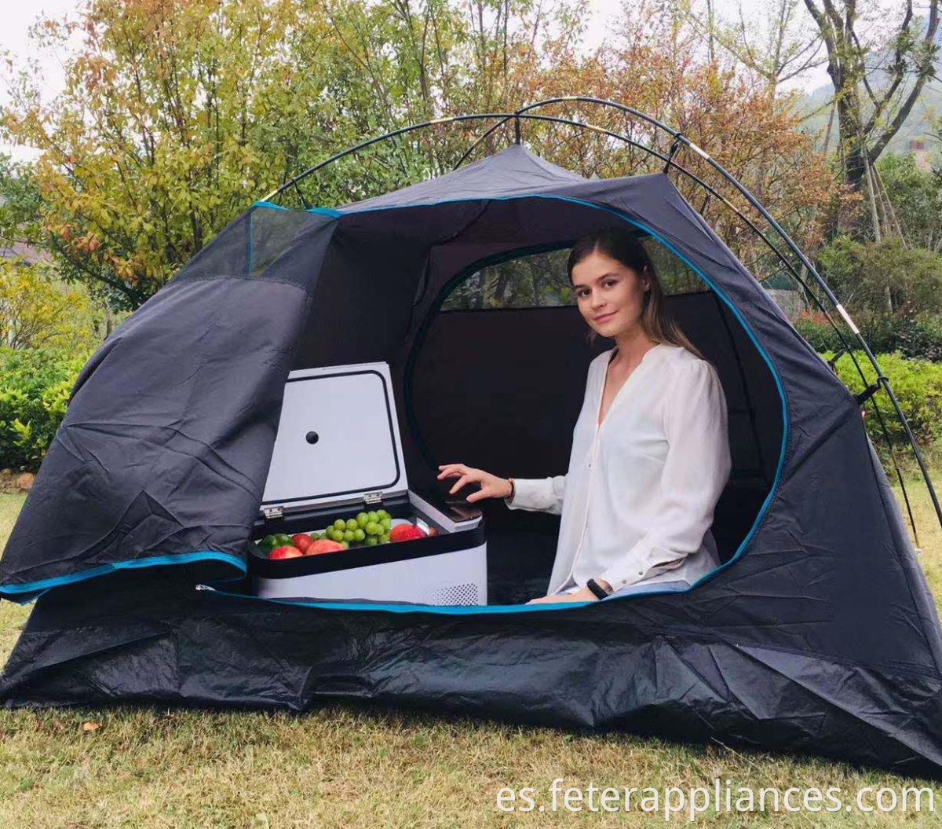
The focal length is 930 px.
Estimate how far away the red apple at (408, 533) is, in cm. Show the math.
Endpoints: (389, 538), (426, 532)
Physical size ≈ 10.8 cm
Size in pixels = sqrt((426 - 389)^2 + (538 - 532)^2) = 37 px
Depth = focal length * physical size / size in pixels = 930 * 10.8 / 37 = 271.5 cm
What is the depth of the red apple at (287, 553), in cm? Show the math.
Endpoints: (267, 556), (303, 551)
Physical size ≈ 9.5 cm
Size in pixels = sqrt((303 - 267)^2 + (556 - 551)^2) = 36 px
Depth = focal length * physical size / size in pixels = 930 * 9.5 / 36 = 245.4 cm
